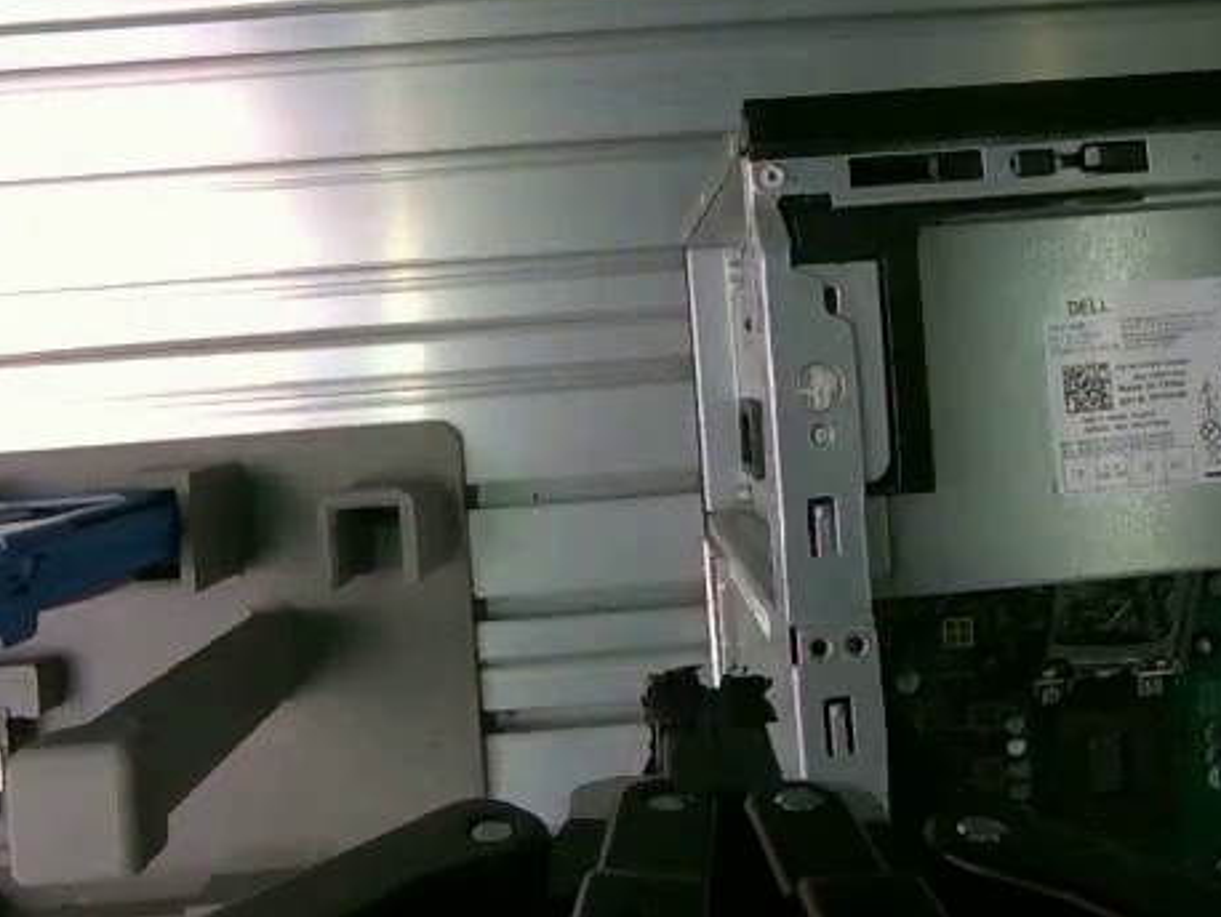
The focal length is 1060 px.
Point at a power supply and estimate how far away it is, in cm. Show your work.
Pixel: (1169, 403)
Endpoints: (1159, 193), (1191, 568)
Apparent size = sqrt((1191 - 1159)**2 + (568 - 193)**2) = 376 px
Real size ~ 7.8 cm
Distance from the camera = focal length * real size / apparent size = 1060 * 7.8 / 376 = 22.0 cm
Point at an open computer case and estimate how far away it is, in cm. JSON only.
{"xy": [779, 377], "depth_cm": 20.3}
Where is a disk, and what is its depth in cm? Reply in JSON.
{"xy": [14, 574], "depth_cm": 23.8}
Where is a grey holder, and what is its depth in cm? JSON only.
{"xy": [291, 750], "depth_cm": 36.1}
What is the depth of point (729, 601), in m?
0.334
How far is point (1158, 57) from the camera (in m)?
0.382
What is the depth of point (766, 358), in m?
0.206
